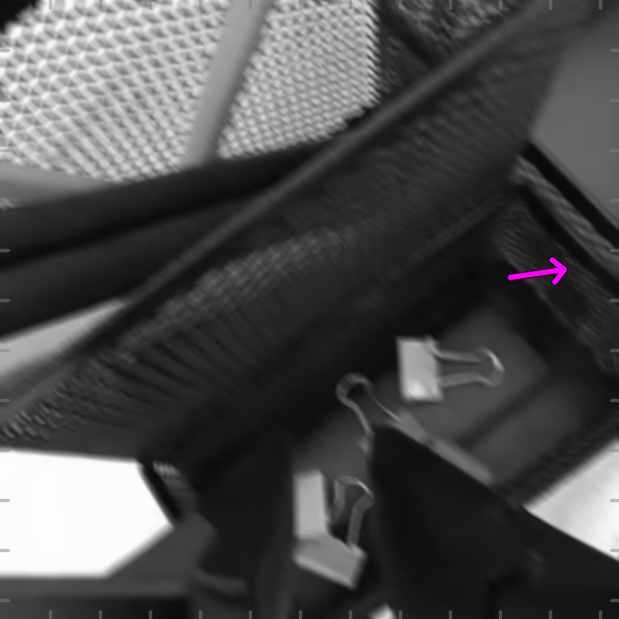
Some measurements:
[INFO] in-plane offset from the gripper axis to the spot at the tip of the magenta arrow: 51 millimeters right, 26 millimeters up
